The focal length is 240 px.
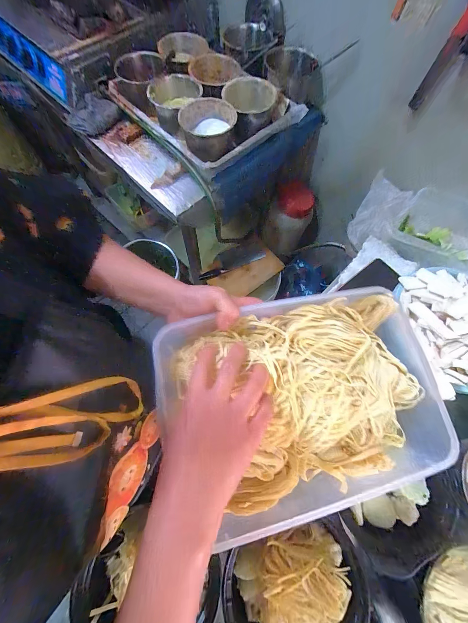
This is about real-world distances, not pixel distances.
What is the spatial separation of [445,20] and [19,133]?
1.737m

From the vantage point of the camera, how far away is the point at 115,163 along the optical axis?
0.672 metres

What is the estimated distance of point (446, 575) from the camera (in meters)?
0.326

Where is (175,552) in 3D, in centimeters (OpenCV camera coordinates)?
(-3.9, 16.2, 16.4)

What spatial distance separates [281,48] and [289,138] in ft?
0.958

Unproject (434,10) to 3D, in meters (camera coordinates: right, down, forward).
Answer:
(0.433, -0.652, 0.527)

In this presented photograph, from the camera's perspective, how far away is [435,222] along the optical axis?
2.354 feet

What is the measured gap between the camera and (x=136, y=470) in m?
0.282

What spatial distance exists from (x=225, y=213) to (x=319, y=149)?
0.435 meters

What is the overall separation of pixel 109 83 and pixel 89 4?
41.5 centimetres

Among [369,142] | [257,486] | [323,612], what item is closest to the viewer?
[257,486]

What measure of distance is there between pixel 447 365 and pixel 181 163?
0.703m

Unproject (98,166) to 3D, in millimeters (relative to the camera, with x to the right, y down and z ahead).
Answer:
(-681, -732, 1226)

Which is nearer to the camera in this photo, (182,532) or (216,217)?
(182,532)

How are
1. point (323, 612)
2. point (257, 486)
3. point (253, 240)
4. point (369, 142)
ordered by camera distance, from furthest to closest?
point (253, 240) > point (369, 142) > point (323, 612) > point (257, 486)

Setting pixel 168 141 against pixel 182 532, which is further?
pixel 168 141

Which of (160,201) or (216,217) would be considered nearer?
(160,201)

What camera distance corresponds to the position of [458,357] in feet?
1.242

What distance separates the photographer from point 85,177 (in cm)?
127.2

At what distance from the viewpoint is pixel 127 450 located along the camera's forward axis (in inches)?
10.19

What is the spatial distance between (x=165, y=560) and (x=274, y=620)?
0.878 ft

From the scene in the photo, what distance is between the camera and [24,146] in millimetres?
1291

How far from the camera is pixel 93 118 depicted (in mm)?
707
